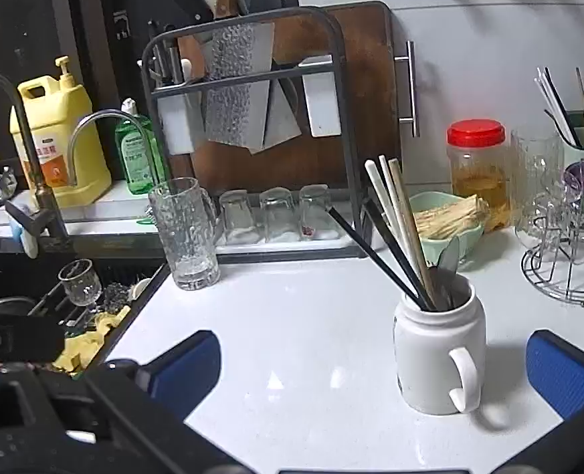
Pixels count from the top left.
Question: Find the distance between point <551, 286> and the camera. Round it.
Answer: Point <551, 286> sits about 23 in away.

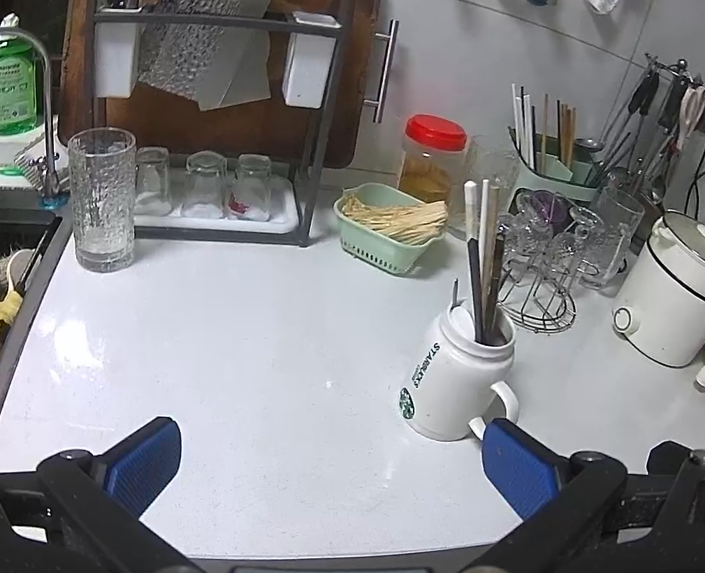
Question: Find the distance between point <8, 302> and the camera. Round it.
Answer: Point <8, 302> sits about 20 in away.

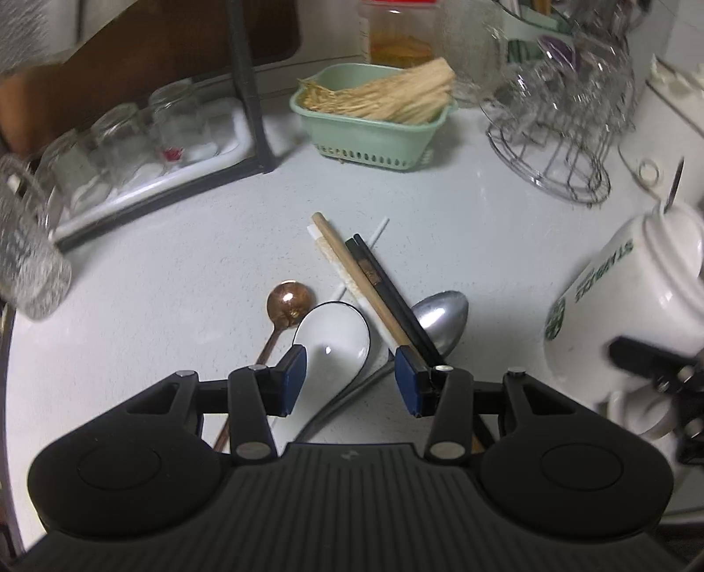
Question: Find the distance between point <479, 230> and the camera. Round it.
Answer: Point <479, 230> sits about 10 in away.

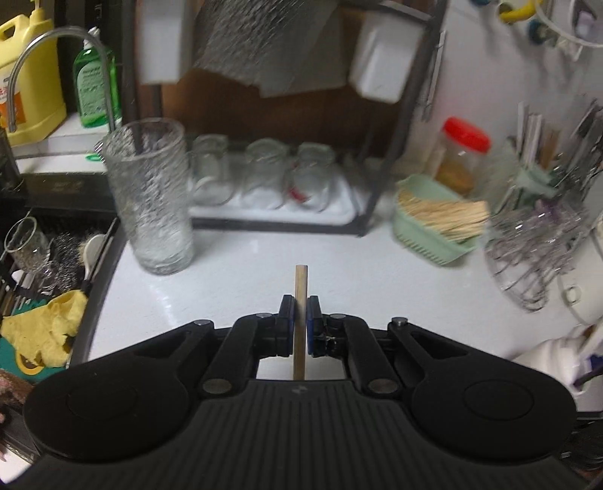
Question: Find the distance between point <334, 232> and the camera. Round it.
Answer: Point <334, 232> sits about 15 in away.

